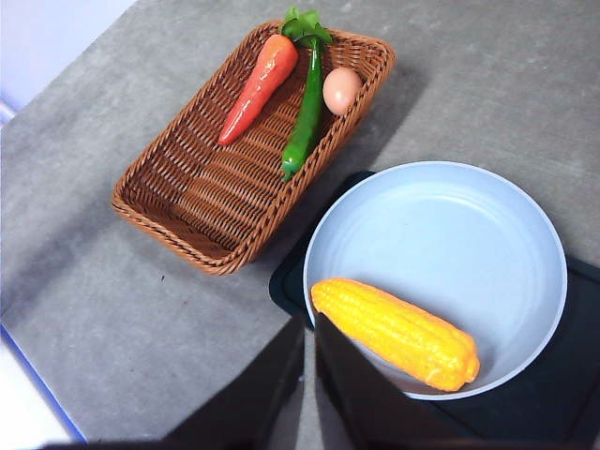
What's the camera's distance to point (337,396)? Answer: 7.8 cm
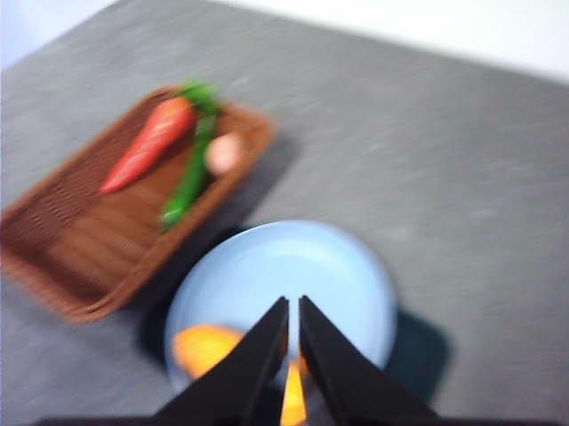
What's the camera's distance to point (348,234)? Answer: 45.2 cm
